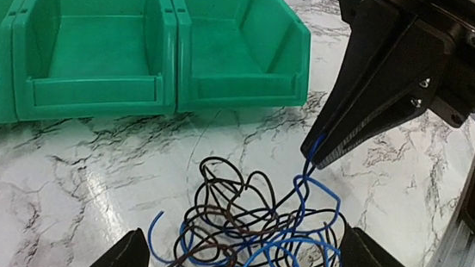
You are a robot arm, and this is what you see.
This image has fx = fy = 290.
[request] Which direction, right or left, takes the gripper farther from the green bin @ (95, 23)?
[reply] right
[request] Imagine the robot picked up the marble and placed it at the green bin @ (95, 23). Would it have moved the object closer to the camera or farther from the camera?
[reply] farther
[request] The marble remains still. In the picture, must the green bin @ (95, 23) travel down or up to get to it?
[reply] down
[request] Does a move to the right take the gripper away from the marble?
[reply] yes
